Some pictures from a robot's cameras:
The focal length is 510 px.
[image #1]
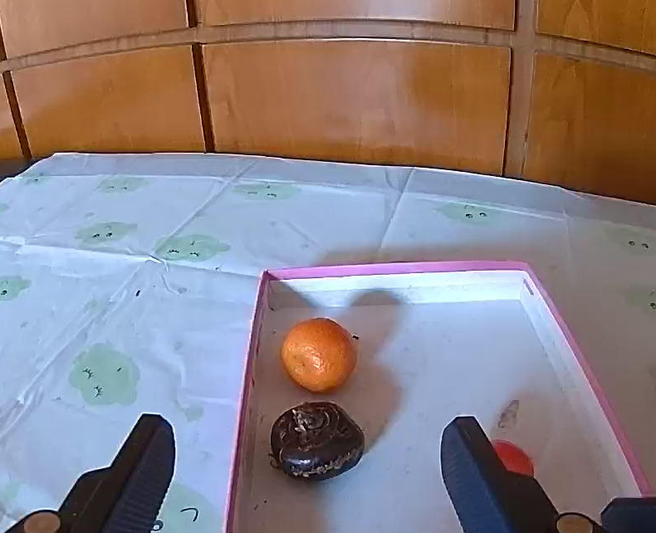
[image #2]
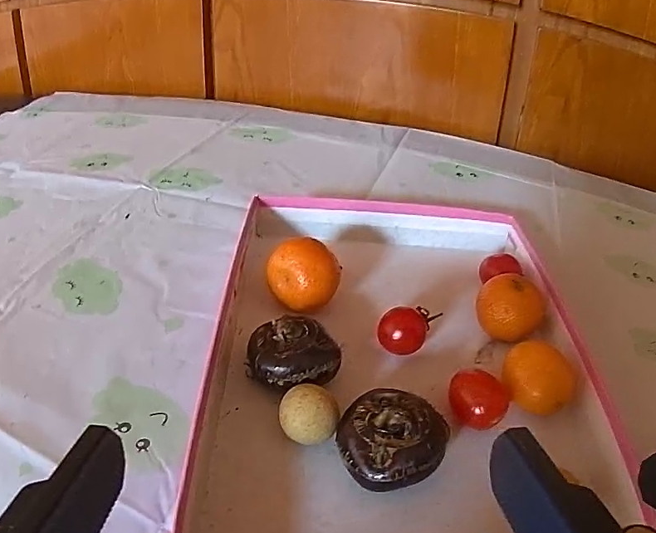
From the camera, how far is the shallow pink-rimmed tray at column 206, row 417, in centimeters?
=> 20.4 centimetres
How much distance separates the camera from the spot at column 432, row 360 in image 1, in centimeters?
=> 30.5 centimetres
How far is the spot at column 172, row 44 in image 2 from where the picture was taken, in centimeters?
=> 61.9 centimetres
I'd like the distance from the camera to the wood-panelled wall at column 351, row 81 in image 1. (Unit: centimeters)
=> 55.3 centimetres
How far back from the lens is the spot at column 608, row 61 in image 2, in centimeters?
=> 46.7 centimetres
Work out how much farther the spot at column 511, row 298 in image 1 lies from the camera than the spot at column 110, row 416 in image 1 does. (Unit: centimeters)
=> 7.4 centimetres
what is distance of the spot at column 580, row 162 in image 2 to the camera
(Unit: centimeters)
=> 54.0 centimetres
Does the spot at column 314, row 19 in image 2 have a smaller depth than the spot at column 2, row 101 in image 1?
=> yes
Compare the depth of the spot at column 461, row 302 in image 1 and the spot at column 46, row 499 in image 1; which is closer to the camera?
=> the spot at column 46, row 499 in image 1
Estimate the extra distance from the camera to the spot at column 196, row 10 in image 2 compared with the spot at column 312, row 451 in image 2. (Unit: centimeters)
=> 36.7 centimetres
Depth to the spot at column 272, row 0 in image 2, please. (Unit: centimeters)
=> 54.9 centimetres
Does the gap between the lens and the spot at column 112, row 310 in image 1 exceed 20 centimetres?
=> yes
